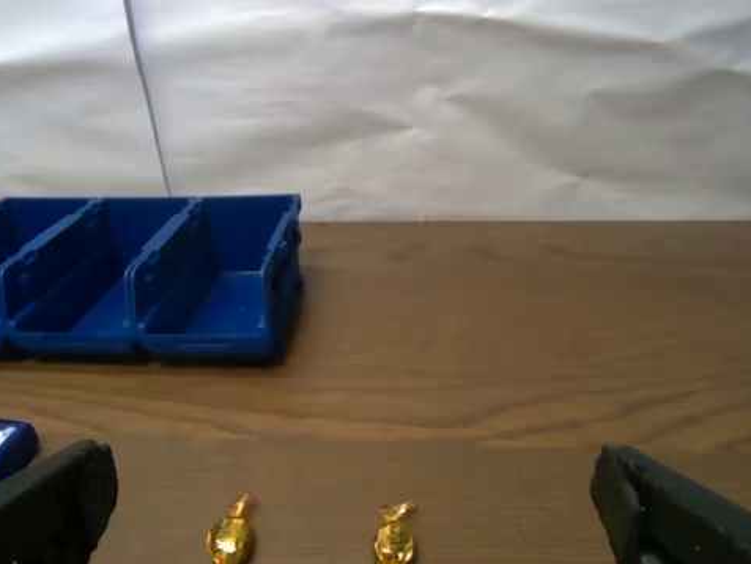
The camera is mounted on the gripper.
[request] Tell me the x, y, z offset in cm from the gripper's fingertips to the gold foil-wrapped candy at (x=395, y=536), along camera axes x right, y down, z forward.
[reply] (1.8, 9.6, 16.3)
